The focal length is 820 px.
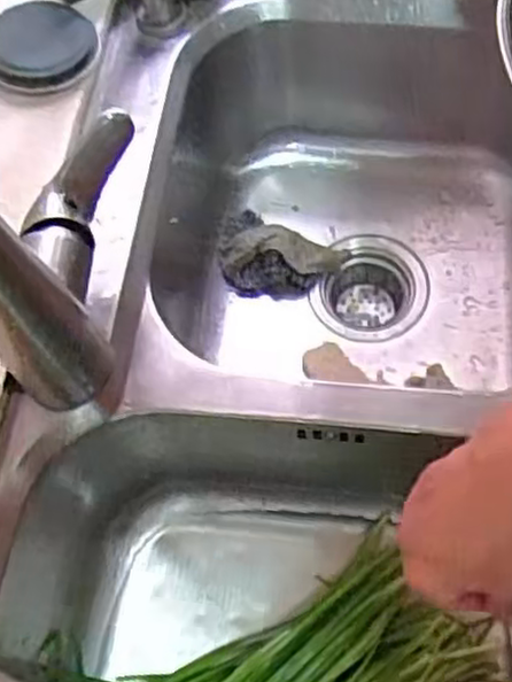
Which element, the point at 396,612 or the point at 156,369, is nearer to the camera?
the point at 156,369

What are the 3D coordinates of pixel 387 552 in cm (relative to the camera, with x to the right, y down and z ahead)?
(10.7, 17.0, 65.7)

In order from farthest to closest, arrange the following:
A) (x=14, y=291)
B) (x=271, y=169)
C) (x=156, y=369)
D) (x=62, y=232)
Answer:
(x=271, y=169) → (x=156, y=369) → (x=62, y=232) → (x=14, y=291)

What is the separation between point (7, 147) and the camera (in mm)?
613

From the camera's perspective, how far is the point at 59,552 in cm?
64.3

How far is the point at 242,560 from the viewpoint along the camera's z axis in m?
0.666

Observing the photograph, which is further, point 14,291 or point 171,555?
point 171,555

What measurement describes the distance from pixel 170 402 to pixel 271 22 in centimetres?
35.1

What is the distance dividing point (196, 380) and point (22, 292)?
0.151m

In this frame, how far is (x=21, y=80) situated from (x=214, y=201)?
0.238m

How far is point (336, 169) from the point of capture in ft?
2.647

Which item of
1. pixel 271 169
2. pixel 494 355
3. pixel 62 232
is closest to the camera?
pixel 62 232

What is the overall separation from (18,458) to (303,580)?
10.32 inches

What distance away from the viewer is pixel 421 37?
2.237 ft

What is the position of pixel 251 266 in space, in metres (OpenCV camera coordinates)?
(-0.003, -0.069, 0.752)

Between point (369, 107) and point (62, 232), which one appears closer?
point (62, 232)

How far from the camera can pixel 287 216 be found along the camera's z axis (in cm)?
80.0

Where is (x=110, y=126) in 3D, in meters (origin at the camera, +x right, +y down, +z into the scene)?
(-0.087, -0.131, 0.499)

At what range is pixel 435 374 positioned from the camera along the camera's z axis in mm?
710

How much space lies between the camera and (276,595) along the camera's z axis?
0.663m

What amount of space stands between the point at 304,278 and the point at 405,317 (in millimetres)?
103

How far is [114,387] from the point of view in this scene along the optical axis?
55.4cm

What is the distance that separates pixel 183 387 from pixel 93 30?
0.294 m
